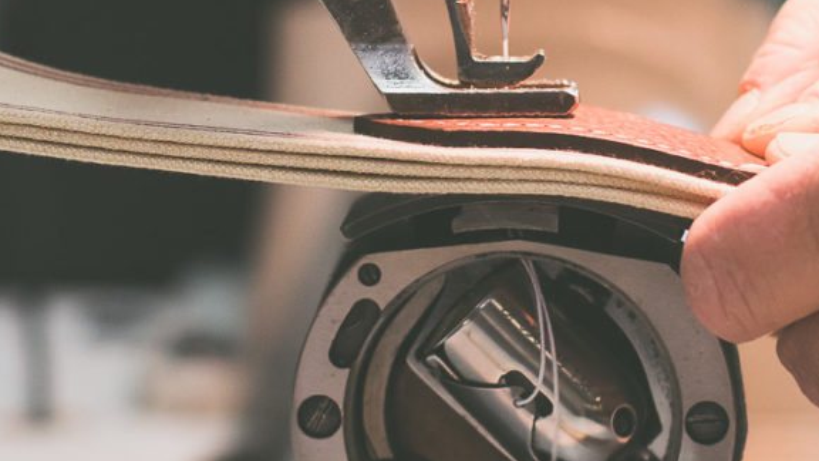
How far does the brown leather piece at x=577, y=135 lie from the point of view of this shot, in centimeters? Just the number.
35.1
